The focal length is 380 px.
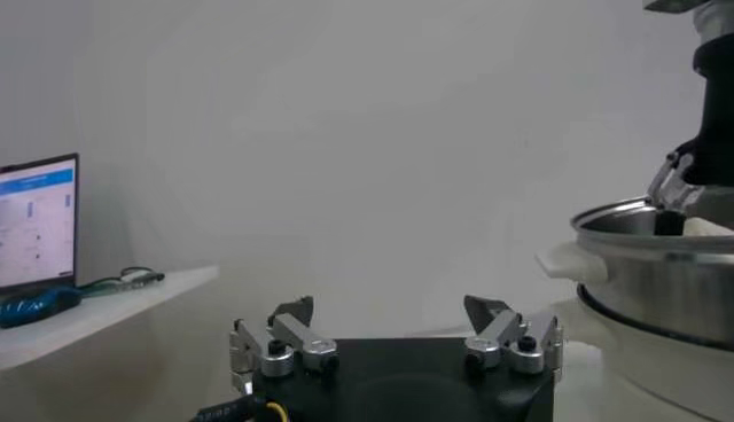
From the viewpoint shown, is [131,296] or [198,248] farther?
[198,248]

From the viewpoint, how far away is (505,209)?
69.0 cm

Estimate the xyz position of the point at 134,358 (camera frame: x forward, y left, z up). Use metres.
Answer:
(0.823, 0.510, -0.309)

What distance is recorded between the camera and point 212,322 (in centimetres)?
79.1

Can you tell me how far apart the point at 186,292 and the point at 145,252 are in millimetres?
124

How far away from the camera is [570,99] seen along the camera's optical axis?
658 mm

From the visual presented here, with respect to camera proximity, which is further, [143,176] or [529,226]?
[143,176]

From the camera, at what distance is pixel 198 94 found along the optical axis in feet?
2.472

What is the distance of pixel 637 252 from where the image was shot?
27.0cm

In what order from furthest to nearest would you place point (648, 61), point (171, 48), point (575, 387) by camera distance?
point (171, 48)
point (648, 61)
point (575, 387)

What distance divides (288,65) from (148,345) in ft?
2.170

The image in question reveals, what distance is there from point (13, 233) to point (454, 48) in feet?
2.897

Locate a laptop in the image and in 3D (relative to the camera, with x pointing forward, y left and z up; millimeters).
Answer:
[34,224], at (696, 617, -13)

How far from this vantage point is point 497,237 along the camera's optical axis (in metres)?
0.697

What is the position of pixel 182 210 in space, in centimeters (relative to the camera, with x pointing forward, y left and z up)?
(77.8, 38.0, 1.4)

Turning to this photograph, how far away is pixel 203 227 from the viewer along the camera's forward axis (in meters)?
0.775

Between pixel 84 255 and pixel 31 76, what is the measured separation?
0.396 meters

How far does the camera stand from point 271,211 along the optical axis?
2.467ft
